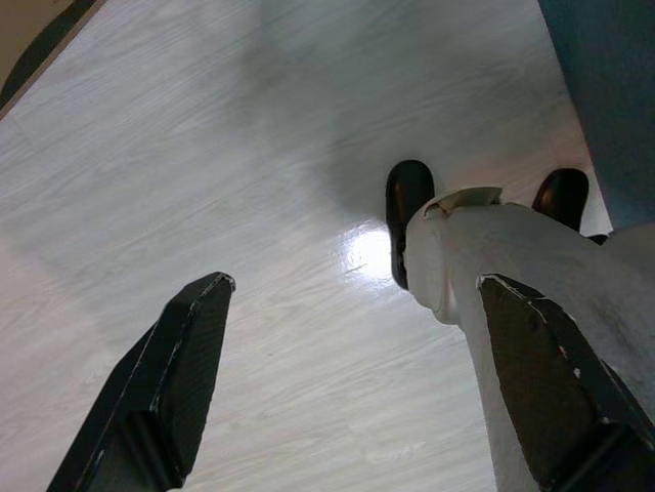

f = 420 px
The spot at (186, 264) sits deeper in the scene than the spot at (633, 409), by 579 millimetres.
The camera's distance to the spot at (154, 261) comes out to 652 millimetres.
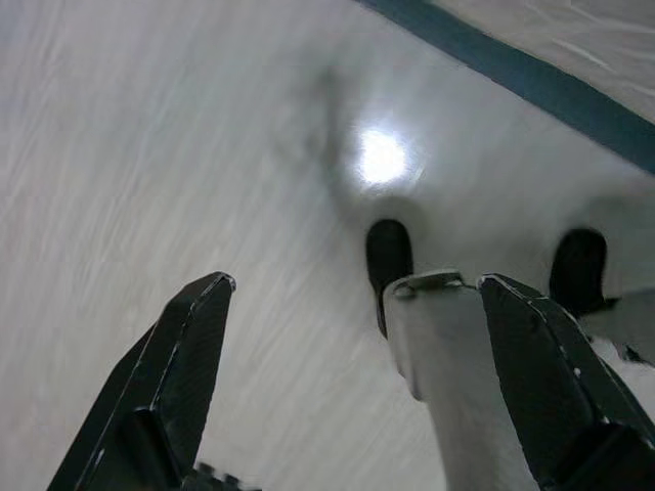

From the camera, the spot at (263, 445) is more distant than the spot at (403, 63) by 168 millimetres.
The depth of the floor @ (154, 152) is 627 millimetres.
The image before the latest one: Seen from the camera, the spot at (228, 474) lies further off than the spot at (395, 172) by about 148 millimetres.
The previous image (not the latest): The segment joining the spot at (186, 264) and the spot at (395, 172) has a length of 346 millimetres.
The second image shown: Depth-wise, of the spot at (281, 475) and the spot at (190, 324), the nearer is the spot at (190, 324).
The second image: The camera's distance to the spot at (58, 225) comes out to 674 millimetres.
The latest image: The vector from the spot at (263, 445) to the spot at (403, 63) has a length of 659 millimetres.
